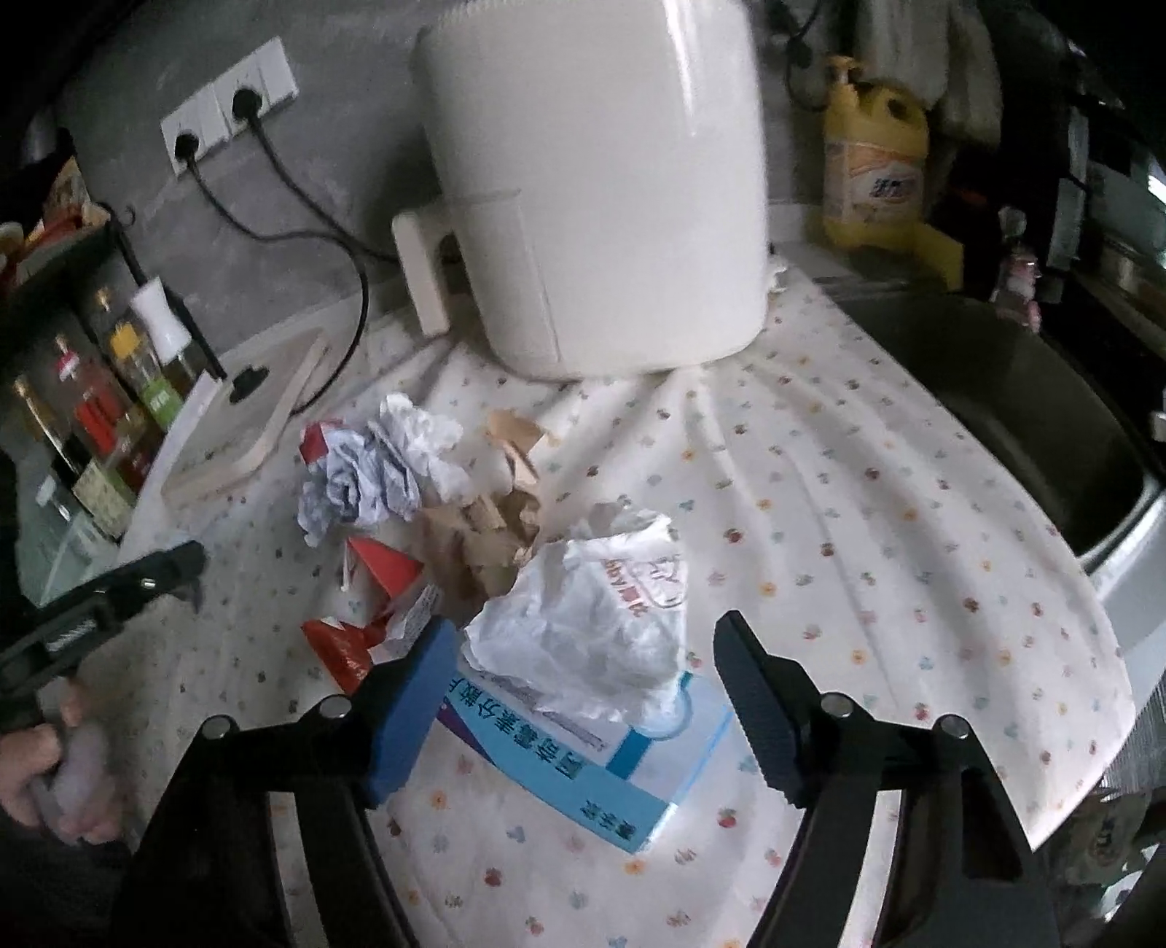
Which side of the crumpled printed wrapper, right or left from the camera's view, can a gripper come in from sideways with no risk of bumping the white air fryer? left
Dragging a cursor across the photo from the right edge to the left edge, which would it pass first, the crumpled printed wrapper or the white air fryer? the white air fryer
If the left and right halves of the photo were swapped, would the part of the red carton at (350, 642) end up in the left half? no
